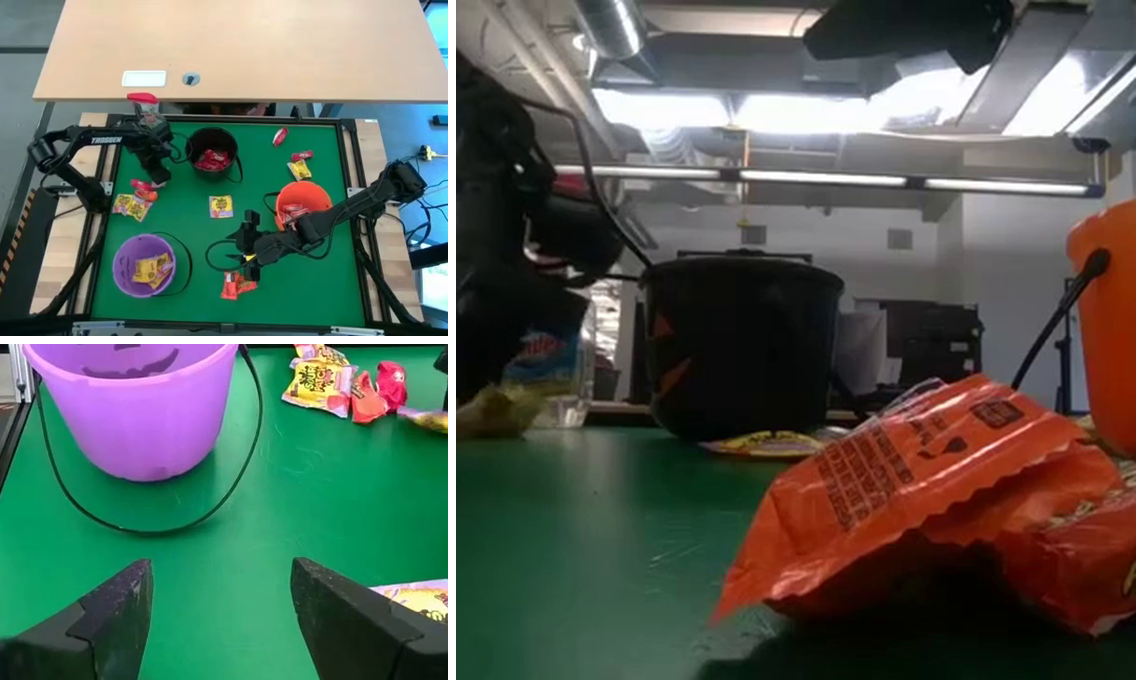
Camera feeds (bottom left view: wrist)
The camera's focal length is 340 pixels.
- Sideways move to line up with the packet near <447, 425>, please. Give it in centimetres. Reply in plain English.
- The lateral move that lines the hand up with the packet near <447, 425> is 26.4 cm right.
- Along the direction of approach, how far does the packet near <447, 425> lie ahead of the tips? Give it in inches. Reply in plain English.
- The axial distance from the jaws to the packet near <447, 425> is 10.8 in.
